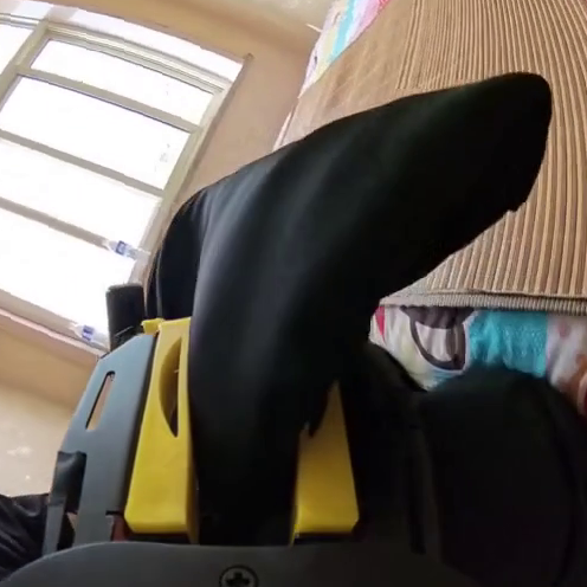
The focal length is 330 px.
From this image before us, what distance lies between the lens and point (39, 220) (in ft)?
4.335

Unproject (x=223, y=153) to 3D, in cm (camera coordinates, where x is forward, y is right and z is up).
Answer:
(151.4, -32.1, 68.7)

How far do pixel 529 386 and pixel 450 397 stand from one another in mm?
48

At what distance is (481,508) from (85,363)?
5.045 ft

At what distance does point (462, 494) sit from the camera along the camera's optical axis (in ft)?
0.431

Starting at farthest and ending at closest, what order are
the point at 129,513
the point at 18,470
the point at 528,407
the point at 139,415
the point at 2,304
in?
the point at 2,304 > the point at 18,470 > the point at 528,407 > the point at 139,415 > the point at 129,513

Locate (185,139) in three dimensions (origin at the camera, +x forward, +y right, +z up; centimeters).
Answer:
(164.2, -55.8, 85.5)

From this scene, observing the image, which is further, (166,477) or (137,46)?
(137,46)

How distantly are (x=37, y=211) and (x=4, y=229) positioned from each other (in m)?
0.209

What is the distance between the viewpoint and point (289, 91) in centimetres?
163.0

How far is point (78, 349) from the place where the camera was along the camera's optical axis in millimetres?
1247

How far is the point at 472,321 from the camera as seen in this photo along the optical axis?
217 mm

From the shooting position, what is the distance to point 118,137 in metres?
1.503

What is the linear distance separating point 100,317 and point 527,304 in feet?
5.379

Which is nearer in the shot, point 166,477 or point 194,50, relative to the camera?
point 166,477

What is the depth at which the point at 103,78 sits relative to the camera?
4.864 ft

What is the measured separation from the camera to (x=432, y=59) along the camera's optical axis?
0.390 meters
